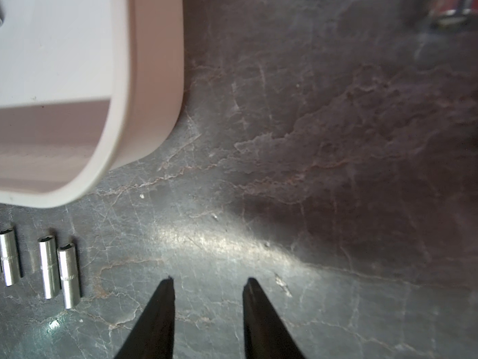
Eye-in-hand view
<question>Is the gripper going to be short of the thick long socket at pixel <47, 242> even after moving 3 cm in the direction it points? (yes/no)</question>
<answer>Yes</answer>
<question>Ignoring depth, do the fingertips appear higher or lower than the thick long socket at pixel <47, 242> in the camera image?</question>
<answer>Lower</answer>
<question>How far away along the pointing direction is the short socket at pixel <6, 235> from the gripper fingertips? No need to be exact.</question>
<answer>9 cm</answer>
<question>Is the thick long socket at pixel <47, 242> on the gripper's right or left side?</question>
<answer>Left</answer>
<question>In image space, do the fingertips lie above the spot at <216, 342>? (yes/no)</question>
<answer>Yes</answer>
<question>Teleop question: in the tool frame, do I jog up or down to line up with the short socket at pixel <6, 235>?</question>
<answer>Down</answer>
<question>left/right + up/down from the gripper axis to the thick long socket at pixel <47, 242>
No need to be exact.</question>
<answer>Left: 13 cm, down: 5 cm</answer>
